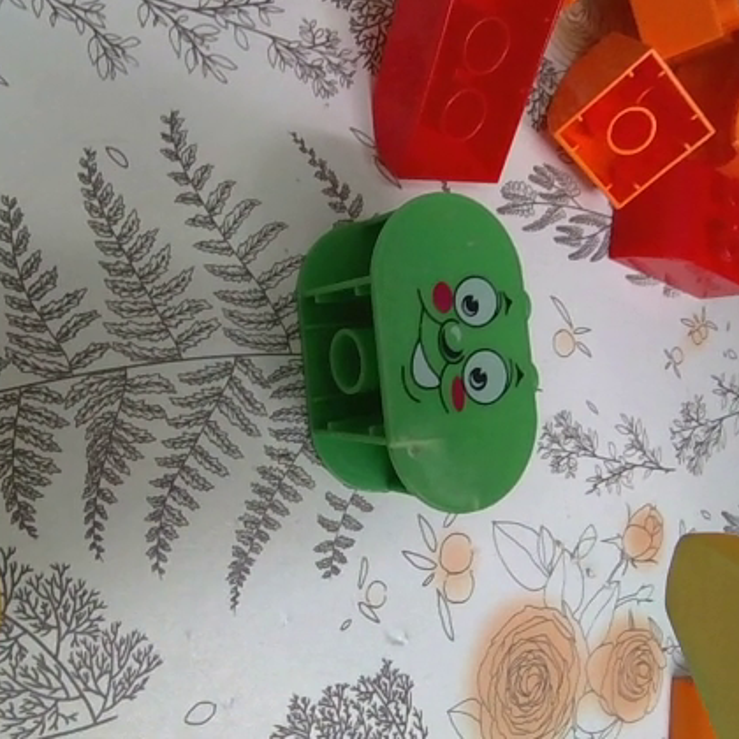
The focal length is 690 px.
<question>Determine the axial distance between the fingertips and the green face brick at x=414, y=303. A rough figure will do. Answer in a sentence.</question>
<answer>Measured along the approach axis, the fingertips are short of the green face brick at x=414, y=303 by 5 cm.</answer>
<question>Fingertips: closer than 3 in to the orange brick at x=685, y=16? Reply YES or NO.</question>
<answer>NO</answer>
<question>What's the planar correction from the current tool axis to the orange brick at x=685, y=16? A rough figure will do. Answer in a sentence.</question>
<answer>To line the gripper up with the orange brick at x=685, y=16 in its own frame, it should move 10 cm to the right and 6 cm up.</answer>
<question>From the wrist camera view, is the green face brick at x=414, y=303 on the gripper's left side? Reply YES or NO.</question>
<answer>NO</answer>
